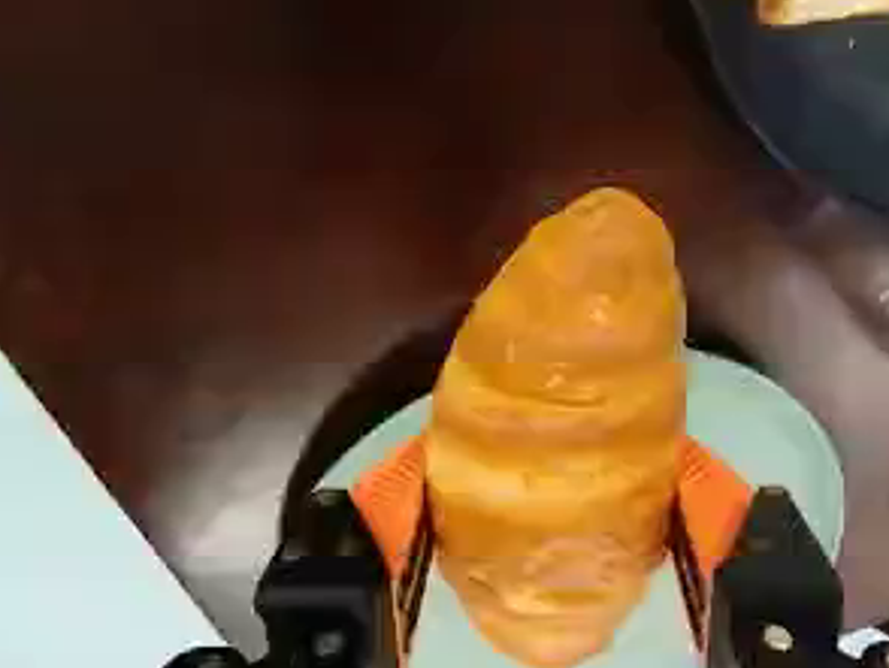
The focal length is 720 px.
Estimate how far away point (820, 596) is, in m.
0.131
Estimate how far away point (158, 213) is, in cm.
22.5
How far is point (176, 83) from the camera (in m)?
0.209
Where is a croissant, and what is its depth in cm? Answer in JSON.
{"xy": [560, 388], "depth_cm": 15.1}
